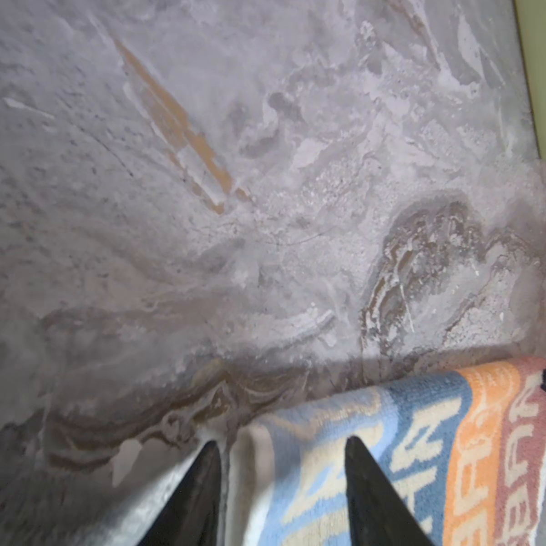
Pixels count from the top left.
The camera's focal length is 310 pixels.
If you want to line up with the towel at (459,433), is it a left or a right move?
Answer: right
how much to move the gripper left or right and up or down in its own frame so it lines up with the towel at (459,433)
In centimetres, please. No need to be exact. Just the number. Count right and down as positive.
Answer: [10, 6]
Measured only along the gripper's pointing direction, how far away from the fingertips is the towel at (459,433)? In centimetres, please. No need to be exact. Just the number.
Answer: 5
